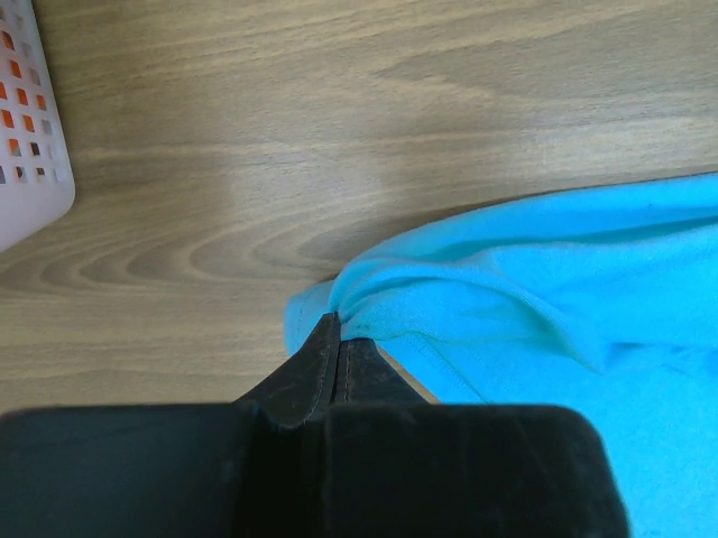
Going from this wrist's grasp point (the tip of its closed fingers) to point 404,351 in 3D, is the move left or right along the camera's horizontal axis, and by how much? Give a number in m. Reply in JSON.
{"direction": "right", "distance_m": 0.027}

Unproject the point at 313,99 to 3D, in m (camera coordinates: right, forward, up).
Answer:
(-0.022, 0.198, 0.080)

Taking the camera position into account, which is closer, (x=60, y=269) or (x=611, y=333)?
(x=611, y=333)

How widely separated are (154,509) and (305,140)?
190mm

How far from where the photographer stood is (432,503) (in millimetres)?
29

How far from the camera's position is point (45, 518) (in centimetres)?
2.9

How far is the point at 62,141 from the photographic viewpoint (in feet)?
0.670

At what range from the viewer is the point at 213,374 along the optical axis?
23.5cm

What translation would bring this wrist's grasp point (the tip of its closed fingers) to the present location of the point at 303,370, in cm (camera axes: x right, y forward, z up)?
(-0.7, -5.6, -0.4)

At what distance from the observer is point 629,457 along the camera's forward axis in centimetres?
22.6

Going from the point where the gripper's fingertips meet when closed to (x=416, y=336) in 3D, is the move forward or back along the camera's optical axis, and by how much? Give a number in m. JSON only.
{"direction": "forward", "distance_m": 0.068}

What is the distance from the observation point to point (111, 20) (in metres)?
0.199

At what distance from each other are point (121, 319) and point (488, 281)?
0.624 feet

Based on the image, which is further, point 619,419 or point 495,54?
point 619,419

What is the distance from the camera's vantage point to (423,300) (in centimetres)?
20.1

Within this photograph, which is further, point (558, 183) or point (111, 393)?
point (111, 393)

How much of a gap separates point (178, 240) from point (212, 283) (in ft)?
0.088

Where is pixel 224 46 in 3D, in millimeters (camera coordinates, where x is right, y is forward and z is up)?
(-62, 196, 103)

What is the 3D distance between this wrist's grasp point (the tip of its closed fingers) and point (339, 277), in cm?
5.2

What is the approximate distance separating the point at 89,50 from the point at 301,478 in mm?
232

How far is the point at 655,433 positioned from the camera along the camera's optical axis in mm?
220

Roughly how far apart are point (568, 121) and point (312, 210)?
0.395ft

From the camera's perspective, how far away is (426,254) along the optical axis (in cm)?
20.1

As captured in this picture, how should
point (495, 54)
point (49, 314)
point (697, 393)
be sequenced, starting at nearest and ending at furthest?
point (495, 54) → point (697, 393) → point (49, 314)

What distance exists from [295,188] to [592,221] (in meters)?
0.136

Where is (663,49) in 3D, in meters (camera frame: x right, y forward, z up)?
(0.124, 0.179, 0.093)

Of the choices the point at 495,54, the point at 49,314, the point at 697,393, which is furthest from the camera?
the point at 49,314
